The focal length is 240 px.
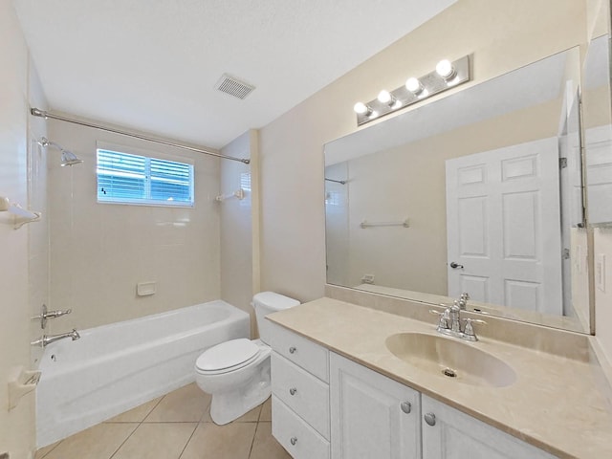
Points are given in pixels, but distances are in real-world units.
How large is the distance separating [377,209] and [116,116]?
242 cm

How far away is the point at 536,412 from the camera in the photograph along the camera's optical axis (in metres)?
0.59

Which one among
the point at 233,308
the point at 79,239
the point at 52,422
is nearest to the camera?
the point at 52,422

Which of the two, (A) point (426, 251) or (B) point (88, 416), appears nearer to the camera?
(A) point (426, 251)

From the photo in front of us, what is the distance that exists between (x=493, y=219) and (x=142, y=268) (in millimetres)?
2929

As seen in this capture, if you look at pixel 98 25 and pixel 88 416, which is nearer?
pixel 98 25

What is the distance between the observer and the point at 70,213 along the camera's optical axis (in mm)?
2100

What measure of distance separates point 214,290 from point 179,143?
1.79 metres

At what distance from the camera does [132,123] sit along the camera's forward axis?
2.29 meters

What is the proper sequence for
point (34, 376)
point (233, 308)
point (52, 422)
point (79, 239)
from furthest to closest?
point (233, 308) > point (79, 239) > point (52, 422) > point (34, 376)

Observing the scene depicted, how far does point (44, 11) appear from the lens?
3.69 ft

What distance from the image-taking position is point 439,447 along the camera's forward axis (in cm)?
68

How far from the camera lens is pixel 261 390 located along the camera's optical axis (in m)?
1.88

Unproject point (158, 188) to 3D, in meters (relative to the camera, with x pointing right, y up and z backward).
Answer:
(-1.63, 0.45, -2.62)

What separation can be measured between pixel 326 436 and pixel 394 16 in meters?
1.99

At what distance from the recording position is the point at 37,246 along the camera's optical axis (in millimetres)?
1573

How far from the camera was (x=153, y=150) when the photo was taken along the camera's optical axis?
101 inches

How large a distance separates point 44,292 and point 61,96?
1.51 metres

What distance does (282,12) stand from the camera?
1.16m

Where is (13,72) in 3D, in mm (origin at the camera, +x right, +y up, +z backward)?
(-1317, 709, -1071)

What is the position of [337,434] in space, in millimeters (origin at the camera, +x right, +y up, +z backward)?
(127, -841, -975)

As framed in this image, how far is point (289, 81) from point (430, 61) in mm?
914

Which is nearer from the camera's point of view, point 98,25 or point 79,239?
point 98,25
